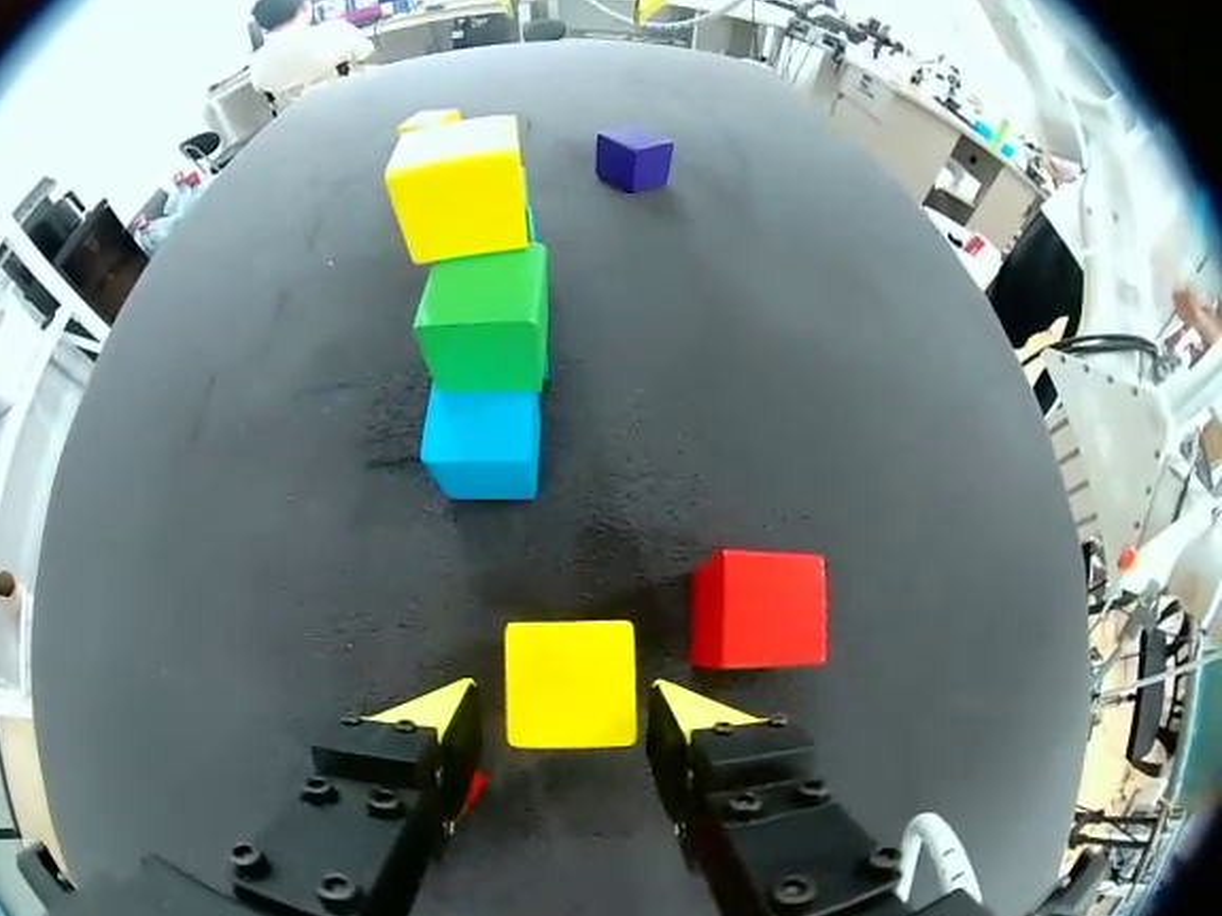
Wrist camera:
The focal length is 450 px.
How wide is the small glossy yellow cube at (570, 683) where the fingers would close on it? 3.1 cm
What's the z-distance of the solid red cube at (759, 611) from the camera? 10.7 cm
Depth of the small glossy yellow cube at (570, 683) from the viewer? 9.8 cm
